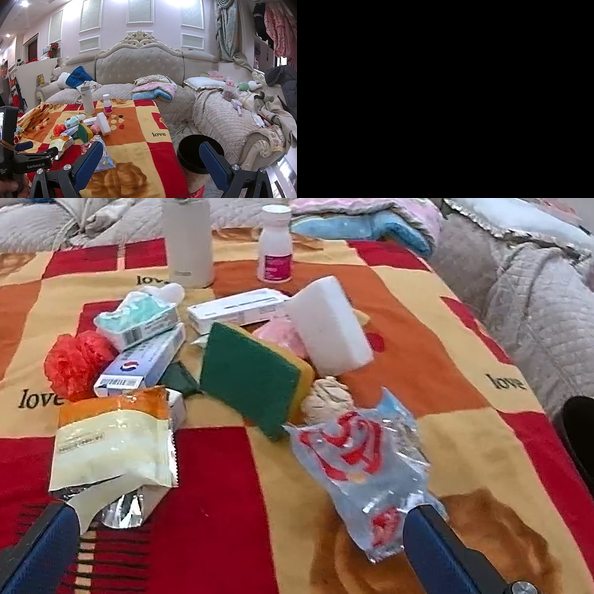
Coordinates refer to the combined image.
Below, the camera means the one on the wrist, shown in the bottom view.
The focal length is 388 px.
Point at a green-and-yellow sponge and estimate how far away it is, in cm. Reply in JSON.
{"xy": [254, 378], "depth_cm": 31.8}
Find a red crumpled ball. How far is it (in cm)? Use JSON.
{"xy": [76, 361], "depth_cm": 33.4}
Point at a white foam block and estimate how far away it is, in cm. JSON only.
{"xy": [328, 325], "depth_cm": 33.9}
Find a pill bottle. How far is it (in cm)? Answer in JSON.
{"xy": [276, 244], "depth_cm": 49.4}
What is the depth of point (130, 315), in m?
0.385
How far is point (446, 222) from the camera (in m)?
1.171
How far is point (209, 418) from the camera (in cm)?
34.3
